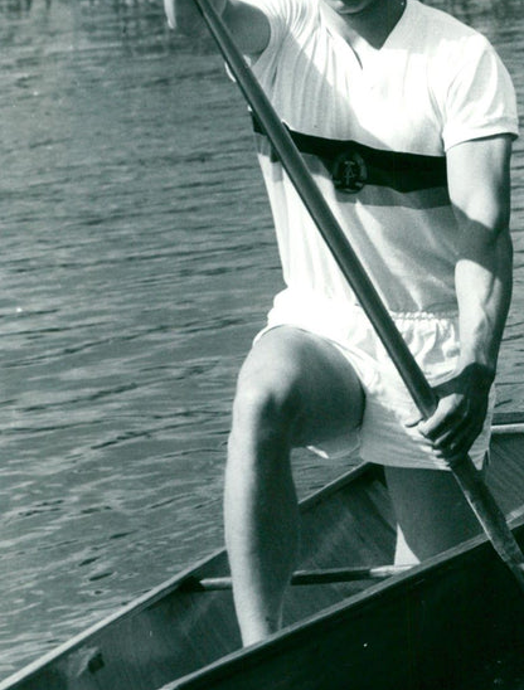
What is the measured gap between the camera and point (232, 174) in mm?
10413

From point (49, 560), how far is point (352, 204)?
193 centimetres

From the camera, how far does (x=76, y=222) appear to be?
9782 millimetres

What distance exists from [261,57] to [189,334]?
3.59 m

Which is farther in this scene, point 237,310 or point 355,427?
point 237,310

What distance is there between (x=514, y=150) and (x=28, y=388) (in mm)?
3722

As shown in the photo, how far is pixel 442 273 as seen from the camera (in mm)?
4008

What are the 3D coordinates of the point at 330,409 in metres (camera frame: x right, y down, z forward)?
(0.13, 0.13, 3.93)

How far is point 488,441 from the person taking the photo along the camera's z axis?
416 centimetres

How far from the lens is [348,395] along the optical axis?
13.0 ft

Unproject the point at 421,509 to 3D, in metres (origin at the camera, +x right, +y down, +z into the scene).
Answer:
(0.34, 0.35, 4.30)

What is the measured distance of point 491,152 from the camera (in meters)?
3.83

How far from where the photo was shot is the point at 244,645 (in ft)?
12.9

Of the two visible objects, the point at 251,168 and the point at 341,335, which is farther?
the point at 251,168

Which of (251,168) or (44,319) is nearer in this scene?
(44,319)

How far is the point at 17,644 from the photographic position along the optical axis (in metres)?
5.00

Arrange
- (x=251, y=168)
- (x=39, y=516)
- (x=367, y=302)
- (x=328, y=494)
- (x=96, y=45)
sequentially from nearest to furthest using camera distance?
1. (x=367, y=302)
2. (x=328, y=494)
3. (x=39, y=516)
4. (x=251, y=168)
5. (x=96, y=45)

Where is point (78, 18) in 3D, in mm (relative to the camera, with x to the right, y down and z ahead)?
(-1556, -2775, 17056)

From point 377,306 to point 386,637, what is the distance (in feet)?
2.48

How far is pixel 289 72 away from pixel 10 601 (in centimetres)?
189

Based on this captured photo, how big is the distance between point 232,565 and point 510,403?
269cm

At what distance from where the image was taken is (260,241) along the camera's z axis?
8953 millimetres

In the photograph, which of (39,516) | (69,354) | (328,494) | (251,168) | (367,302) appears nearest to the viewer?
(367,302)
